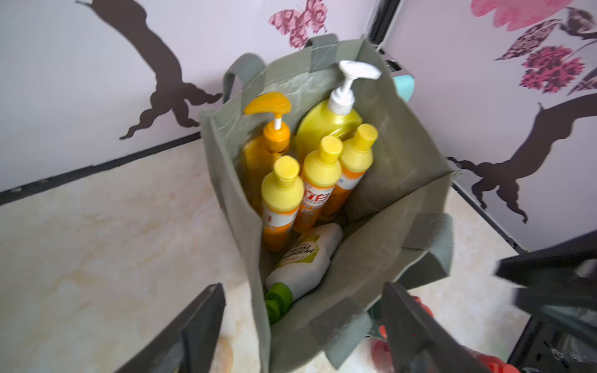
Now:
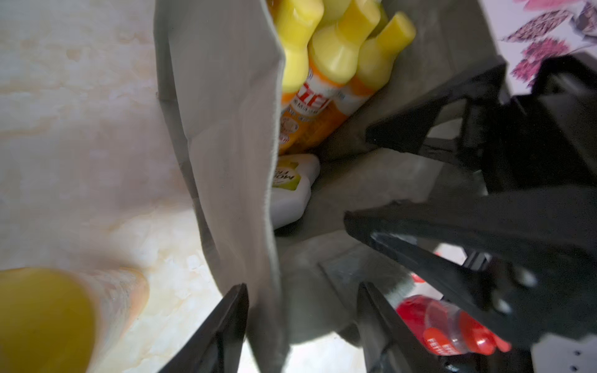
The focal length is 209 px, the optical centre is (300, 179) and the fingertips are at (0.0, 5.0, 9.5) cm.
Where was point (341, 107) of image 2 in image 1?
[344, 186]
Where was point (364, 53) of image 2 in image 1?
[345, 158]
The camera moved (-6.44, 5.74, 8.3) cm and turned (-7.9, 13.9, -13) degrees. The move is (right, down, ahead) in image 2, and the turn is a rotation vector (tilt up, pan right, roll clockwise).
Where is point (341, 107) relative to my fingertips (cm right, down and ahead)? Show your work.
Match in image 1: (344, 186)
Lens distortion: small, but non-square pixels can throw off triangulation
Depth: about 27.1 cm
Right of the camera: about 5.3 cm
Down from the camera: about -8.7 cm
Offset = (right, down, depth) - fingertips = (5.3, -8.7, 27.1) - (0.0, 5.0, 9.5) = (5.3, -13.7, 17.6) cm
Would closing now pinch that exact spot? no
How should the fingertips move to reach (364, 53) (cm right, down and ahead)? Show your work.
Match in image 1: (345, 158)
Lens distortion: small, but non-square pixels can throw off triangulation
Depth: about 22.2 cm
Right of the camera: about 6.8 cm
Down from the camera: about -12.5 cm
Offset = (right, down, depth) - fingertips = (6.8, -12.5, 22.2) - (0.0, 5.0, 9.5) = (6.8, -17.5, 12.7) cm
Would closing now pinch that exact spot? no
